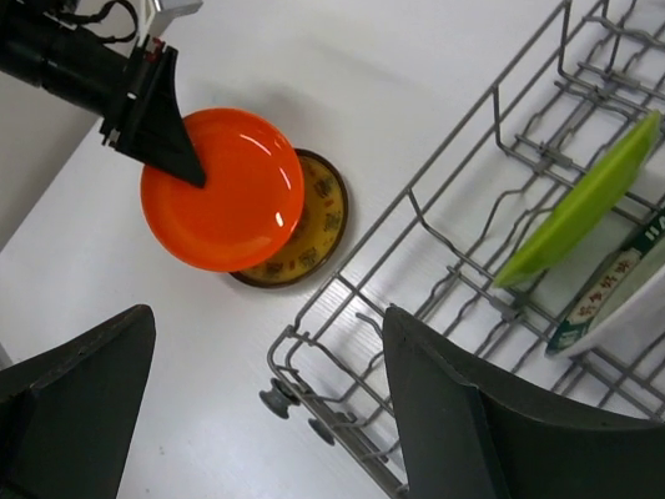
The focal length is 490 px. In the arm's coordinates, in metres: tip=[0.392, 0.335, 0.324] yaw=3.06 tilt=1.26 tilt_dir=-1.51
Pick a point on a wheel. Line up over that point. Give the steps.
Wheel: at (278, 398)
Going straight down, the gripper lands at: (424, 395)
Offset right in the picture ~ -0.094 m
Offset up in the picture ~ -0.007 m
Picture right, in the arm's axes = (cos(yaw), sin(yaw)) = (cos(3.06), sin(3.06)) = (-0.997, 0.082)
Picture up, in the arm's axes = (-sin(yaw), cos(yaw)) = (-0.082, -0.997)
Move = offset right * picture right + offset up * picture up = -0.094 * (-0.997, 0.082) + (-0.007) * (-0.082, -0.997) = (0.094, -0.001) m
Goal = tip + move = (0.392, 0.335) + (0.094, -0.001) = (0.486, 0.334) m
Length of the move = sqrt(0.094**2 + (-0.001)**2) = 0.094 m
Lined up already (within 0.02 m)? 0.094 >= 0.02, so no
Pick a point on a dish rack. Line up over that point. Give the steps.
Dish rack: at (594, 67)
Going straight down, the gripper lands at: (424, 395)
Offset right in the picture ~ 0.172 m
Offset up in the picture ~ 0.268 m
Picture right, in the arm's axes = (cos(yaw), sin(yaw)) = (cos(3.06), sin(3.06)) = (-0.997, 0.082)
Picture up, in the arm's axes = (-sin(yaw), cos(yaw)) = (-0.082, -0.997)
Move = offset right * picture right + offset up * picture up = 0.172 * (-0.997, 0.082) + 0.268 * (-0.082, -0.997) = (-0.193, -0.253) m
Goal = tip + move = (0.392, 0.335) + (-0.193, -0.253) = (0.199, 0.082) m
Length of the move = sqrt((-0.193)**2 + (-0.253)**2) = 0.318 m
Lined up already (within 0.02 m)? 0.318 >= 0.02, so no
